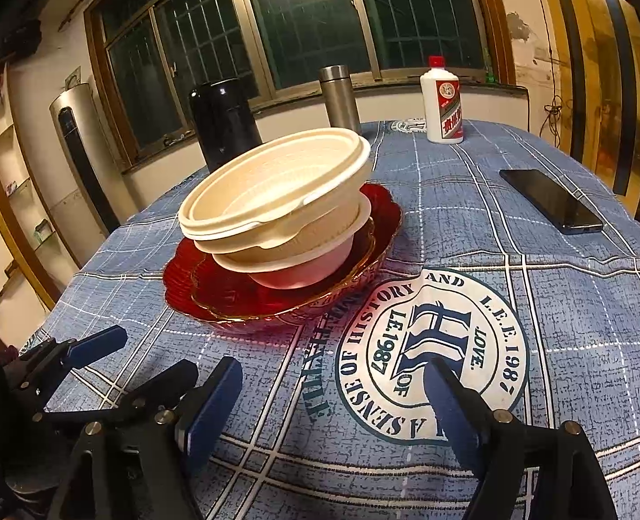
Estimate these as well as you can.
**Tell me the distance from the viewpoint to the wider red plate seen at <176, 278>. Reply in plain English.**
21.4 centimetres or so.

**Report the depth value at the round crest seen at <431, 336>. Reply in plain English.**
The depth is 14.7 centimetres.

**Estimate the camera's range to the spot at pixel <420, 270>. Reply in plain English.**
The depth is 19.8 centimetres.

**Which lies at a shorter distance from the camera: the spot at pixel <235, 326> or the spot at pixel <330, 147>? Reply in plain English.**
Looks like the spot at pixel <235, 326>.

**Depth reading at the spot at pixel <538, 413>? Reply in plain English.**
9.1 centimetres.

**Could you estimate how far the spot at pixel <359, 285> is from the camera? Reply in plain English.**
Looks like 16.6 centimetres.

**between the spot at pixel <502, 308> and the spot at pixel <424, 61> which is further from camera
Reply in plain English.**
The spot at pixel <424, 61> is the more distant one.

**The wider red plate seen at <176, 278> from the round crest seen at <431, 336>, distance? Reply in plain English.**
Just about 20.3 centimetres.

